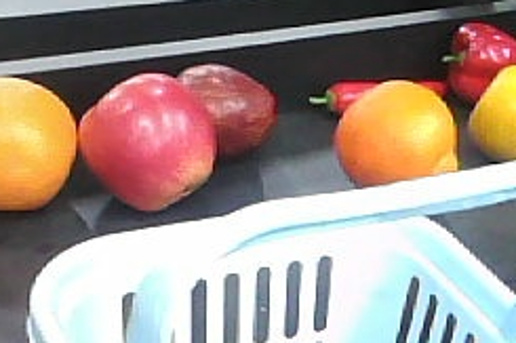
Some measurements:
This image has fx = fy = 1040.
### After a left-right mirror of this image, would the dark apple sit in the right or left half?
right

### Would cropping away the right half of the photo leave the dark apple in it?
yes

